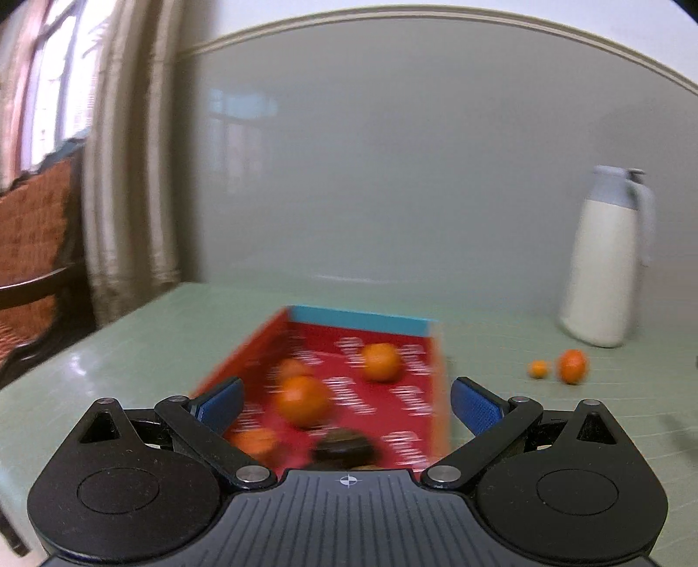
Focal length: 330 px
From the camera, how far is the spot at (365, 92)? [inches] About 19 in from the camera.
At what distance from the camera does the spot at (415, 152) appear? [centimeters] Roughly 49 cm from the viewpoint.
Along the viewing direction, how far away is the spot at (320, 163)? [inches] The spot at (320, 163) sits about 21 in away.
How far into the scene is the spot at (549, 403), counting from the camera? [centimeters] Depth: 28 cm.
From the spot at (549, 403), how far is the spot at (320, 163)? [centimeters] Around 50 cm.
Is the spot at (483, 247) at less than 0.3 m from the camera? no
